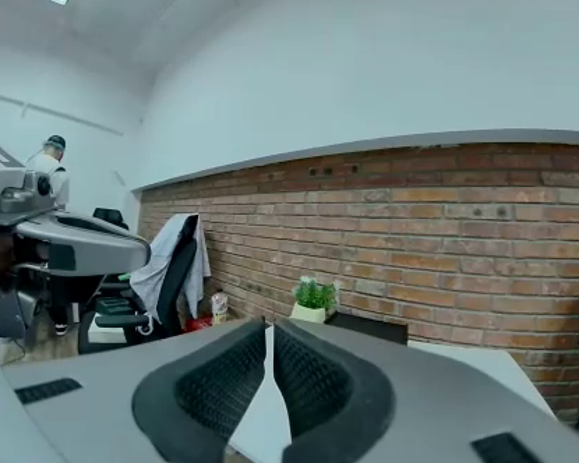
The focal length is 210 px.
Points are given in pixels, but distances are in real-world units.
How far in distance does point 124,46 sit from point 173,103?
1321mm

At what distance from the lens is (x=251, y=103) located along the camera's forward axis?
1.01 m

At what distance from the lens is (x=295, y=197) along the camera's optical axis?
1.02m

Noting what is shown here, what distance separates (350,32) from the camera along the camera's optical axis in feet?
2.36

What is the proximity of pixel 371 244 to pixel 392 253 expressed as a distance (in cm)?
8.7

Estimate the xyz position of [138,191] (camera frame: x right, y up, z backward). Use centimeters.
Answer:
(-179.2, 44.8, -210.6)

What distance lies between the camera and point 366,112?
69.8 cm

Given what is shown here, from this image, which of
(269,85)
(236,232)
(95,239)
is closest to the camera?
(95,239)

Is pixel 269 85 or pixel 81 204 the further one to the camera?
pixel 81 204

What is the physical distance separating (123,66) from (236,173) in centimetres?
251.2

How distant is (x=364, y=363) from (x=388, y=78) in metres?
0.92

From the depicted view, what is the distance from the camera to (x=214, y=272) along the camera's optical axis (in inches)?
51.43

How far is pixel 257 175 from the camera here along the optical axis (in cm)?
115.9

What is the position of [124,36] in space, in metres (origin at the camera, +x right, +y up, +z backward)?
(-1.843, 2.191, -1.365)

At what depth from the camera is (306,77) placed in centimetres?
83.9

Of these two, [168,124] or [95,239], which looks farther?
[168,124]

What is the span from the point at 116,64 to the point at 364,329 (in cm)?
352.5

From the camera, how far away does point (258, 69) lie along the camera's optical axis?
1.01 meters

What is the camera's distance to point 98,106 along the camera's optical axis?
161.1cm

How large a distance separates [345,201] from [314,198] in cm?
14.7

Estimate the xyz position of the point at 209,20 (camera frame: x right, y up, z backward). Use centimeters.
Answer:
(-76.3, 211.9, -141.3)

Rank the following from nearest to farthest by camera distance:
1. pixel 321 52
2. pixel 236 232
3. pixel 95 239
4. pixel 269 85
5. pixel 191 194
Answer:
pixel 95 239 < pixel 321 52 < pixel 269 85 < pixel 236 232 < pixel 191 194

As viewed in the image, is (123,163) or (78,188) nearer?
(78,188)
